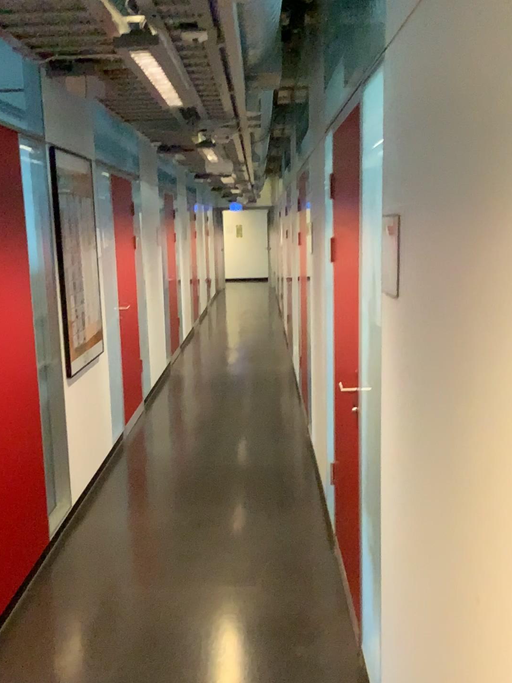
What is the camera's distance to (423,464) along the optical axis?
1.68 metres

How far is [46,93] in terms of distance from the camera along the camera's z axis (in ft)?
13.7

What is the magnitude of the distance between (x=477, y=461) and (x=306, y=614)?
7.49 ft

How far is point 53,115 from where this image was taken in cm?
425

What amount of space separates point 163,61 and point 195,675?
2323 millimetres

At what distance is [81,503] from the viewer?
4.59 m

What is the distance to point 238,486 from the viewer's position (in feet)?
15.9

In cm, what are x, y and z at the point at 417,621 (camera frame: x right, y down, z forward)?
(38, 66, 176)

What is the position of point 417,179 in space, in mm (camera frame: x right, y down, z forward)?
(354, -355, 1668)

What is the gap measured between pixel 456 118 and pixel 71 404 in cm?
355

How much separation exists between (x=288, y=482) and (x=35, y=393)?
6.29 feet

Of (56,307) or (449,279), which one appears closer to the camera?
(449,279)

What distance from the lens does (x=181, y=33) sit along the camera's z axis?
244 centimetres

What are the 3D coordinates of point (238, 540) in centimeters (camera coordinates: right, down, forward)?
(-9, 107, 405)

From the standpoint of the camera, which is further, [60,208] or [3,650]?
[60,208]

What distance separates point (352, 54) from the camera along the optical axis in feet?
11.3

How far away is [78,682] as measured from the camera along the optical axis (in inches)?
110

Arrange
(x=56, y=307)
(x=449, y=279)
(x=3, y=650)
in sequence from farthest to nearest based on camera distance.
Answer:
(x=56, y=307) > (x=3, y=650) > (x=449, y=279)

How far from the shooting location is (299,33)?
4125 millimetres

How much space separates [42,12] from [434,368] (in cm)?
160

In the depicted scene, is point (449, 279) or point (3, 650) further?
point (3, 650)

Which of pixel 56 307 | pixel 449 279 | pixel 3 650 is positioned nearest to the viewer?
pixel 449 279

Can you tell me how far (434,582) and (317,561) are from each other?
229cm
